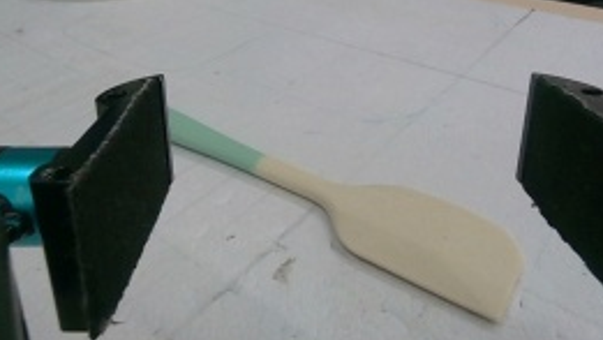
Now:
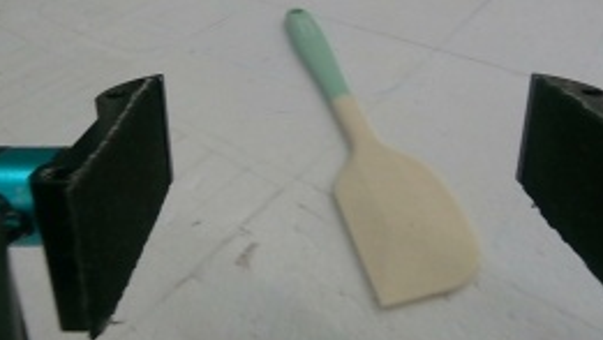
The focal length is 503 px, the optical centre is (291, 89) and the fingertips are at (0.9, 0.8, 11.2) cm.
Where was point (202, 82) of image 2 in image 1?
[228, 102]
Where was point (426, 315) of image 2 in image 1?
[473, 333]
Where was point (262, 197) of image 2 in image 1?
[296, 214]
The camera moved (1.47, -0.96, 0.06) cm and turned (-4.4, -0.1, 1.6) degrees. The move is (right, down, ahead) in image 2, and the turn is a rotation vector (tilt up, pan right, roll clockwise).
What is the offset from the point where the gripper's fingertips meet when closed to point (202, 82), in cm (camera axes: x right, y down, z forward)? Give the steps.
In image 1: (228, 102)
Lens distortion: small
With the camera's turn undone = (228, 102) rotated by (4.4, 0.1, -1.6) degrees = (229, 65)
Shift in x = 229 − 202 = 27 px
Pixels from centre = 229 − 291 = -62 px
Depth = (focal length × move right − pixels from centre × move ahead) ÷ shift = (503 × 1.47 − (-62) × 0.06) ÷ 27 = (739.41 − (-3.72)) ÷ 27 = 743.13 ÷ 27 = 27.5 cm
Right of the camera = (x − centre x) × depth ÷ focal length = (202 − 291) × 27.5 ÷ 503 = -4.9 cm
Down from the camera = (y − centre y) × depth ÷ focal length = (82 − 89) × 27.5 ÷ 503 = -0.4 cm
From the fingertips = (right, down, depth) − fingertips = (-4.9, -0.4, 27.5) − (0.9, 0.8, 11.2) = (-5.8, -1.2, 16.3) cm
Between the fingers? no
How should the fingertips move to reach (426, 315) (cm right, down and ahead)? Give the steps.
In image 1: (473, 333)
Lens distortion: small
With the camera's turn undone = (473, 333) rotated by (4.4, 0.1, -1.6) degrees = (474, 282)
Shift in x = 474 − 426 = 48 px
Pixels from centre = 474 − 291 = 183 px
Depth = (focal length × move right − pixels from centre × move ahead) ÷ shift = (503 × 1.47 − 183 × 0.06) ÷ 48 = (739.41 − 10.98) ÷ 48 = 728.43 ÷ 48 = 15.2 cm
Right of the camera = (x − centre x) × depth ÷ focal length = (426 − 291) × 15.2 ÷ 503 = 4.1 cm
Down from the camera = (y − centre y) × depth ÷ focal length = (315 − 89) × 15.2 ÷ 503 = 6.8 cm
From the fingertips = (right, down, depth) − fingertips = (4.1, 6.8, 15.2) − (0.9, 0.8, 11.2) = (3.2, 6.0, 4.0) cm
Between the fingers? no
